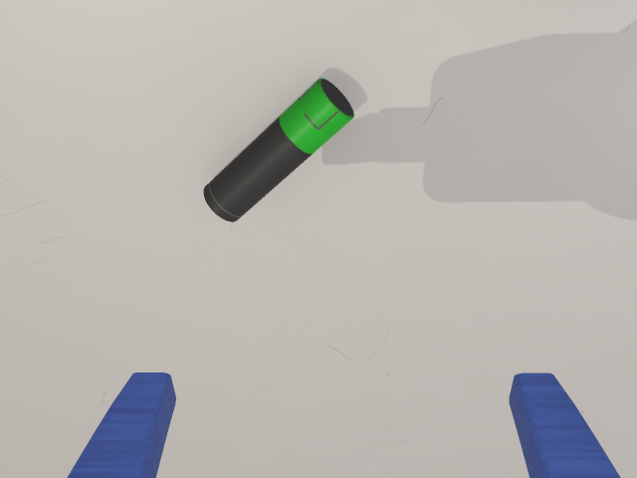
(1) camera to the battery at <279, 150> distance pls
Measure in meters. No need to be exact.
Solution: 0.18 m
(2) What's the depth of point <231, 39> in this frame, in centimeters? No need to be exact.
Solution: 17 cm
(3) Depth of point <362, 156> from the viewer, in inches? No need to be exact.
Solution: 8 in
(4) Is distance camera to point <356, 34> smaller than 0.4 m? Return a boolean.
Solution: True
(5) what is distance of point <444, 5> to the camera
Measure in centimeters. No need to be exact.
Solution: 17 cm
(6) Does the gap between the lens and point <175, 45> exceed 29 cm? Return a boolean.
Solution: False
